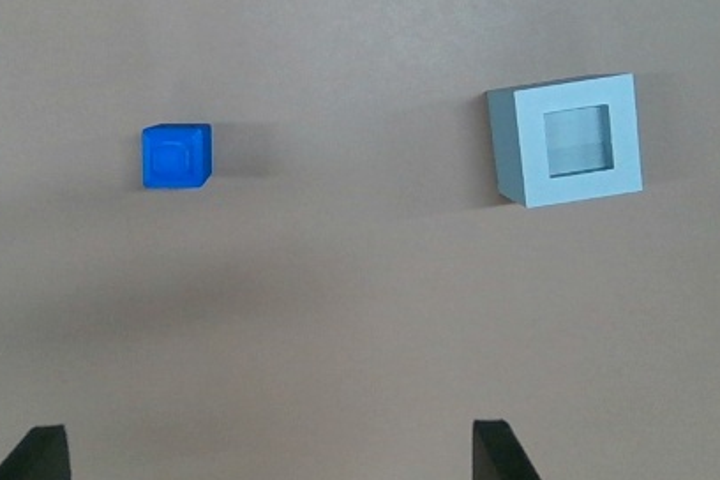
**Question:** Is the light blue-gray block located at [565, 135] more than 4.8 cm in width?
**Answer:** yep

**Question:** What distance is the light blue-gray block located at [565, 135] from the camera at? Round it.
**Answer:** approximately 51 cm

